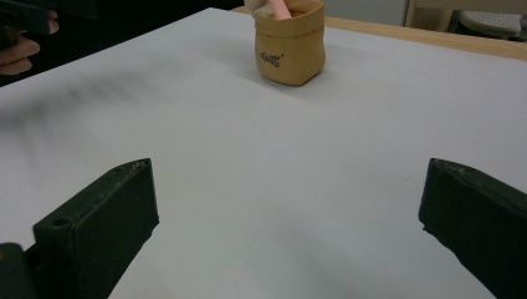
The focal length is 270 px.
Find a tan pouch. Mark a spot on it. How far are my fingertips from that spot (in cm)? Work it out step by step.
Where the fingertips would meet: pixel (284, 165), depth ≈ 11.2 cm
Tan pouch: pixel (290, 52), depth ≈ 29.0 cm
Forward = object depth - fingertip depth = 29.0 - 11.2 = 17.8 cm
Right of the fingertips ≈ 2.0 cm
Down from the fingertips ≈ -11.0 cm
Total distance = √(forward² + right² + down²) = √(17.8² + 2.0² + (-11.0)²) = 21.0 cm
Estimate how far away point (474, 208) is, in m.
0.07
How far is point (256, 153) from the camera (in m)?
0.24
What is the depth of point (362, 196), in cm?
18.9
